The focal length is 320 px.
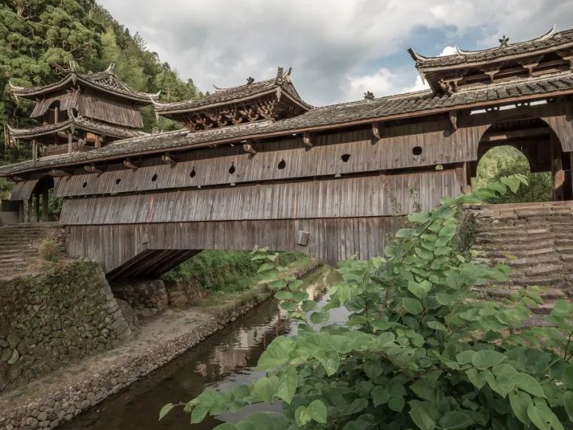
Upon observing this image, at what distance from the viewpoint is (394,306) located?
1.89 m

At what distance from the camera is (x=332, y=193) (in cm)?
894

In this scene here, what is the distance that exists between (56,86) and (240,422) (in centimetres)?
2461

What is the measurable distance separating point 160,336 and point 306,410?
43.4 ft

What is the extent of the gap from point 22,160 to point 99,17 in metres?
22.2

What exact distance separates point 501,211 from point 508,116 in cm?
244

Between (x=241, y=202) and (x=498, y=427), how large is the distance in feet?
30.3

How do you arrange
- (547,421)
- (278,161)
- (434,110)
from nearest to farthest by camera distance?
(547,421)
(434,110)
(278,161)

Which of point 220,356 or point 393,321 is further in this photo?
point 220,356

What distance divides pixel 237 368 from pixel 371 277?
11042 mm

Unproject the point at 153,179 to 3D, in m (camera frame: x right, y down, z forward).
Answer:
(-4.64, -1.31, 12.08)

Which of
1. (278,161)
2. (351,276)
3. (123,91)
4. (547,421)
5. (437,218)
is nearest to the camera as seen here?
(547,421)

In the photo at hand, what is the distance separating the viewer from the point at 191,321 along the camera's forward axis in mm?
14880

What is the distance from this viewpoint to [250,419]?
58.5 inches

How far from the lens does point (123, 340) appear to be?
41.1ft

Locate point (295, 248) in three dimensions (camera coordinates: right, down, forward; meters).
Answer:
(0.35, 0.93, 9.32)

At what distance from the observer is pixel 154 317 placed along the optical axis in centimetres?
1552

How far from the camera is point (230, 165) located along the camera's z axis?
10.6m

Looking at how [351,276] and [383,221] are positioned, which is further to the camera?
[383,221]

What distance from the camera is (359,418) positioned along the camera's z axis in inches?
63.5

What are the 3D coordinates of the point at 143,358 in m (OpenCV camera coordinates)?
(-4.63, 4.73, 11.54)

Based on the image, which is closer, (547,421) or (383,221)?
(547,421)

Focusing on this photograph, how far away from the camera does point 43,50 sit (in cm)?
2629
